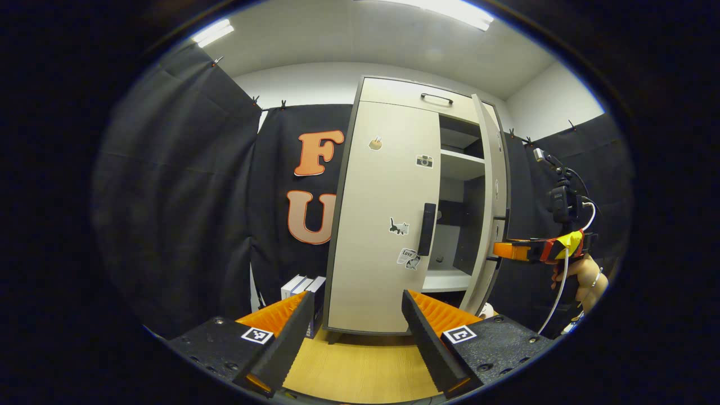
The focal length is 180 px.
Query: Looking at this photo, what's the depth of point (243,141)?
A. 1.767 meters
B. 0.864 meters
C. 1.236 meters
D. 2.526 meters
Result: B. 0.864 meters
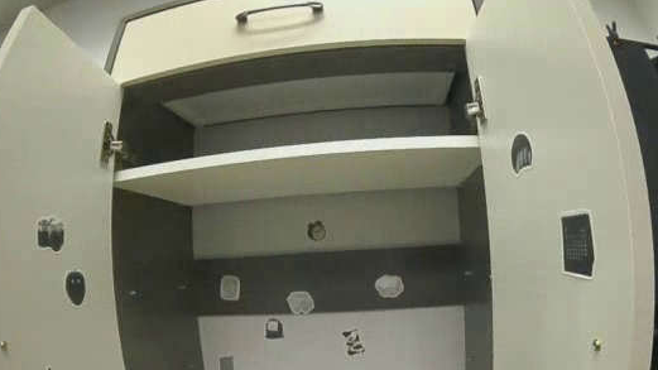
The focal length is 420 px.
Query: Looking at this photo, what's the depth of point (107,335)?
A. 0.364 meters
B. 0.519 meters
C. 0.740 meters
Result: A. 0.364 meters
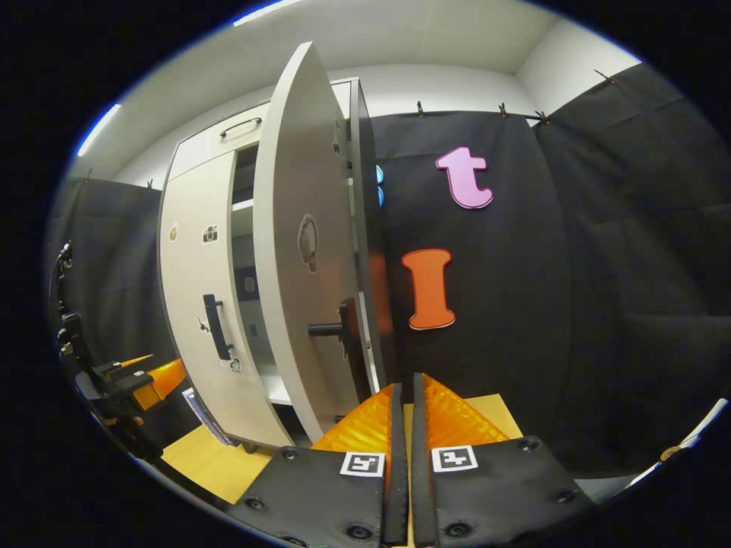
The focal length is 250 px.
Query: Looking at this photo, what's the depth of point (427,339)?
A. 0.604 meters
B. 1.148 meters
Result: A. 0.604 meters
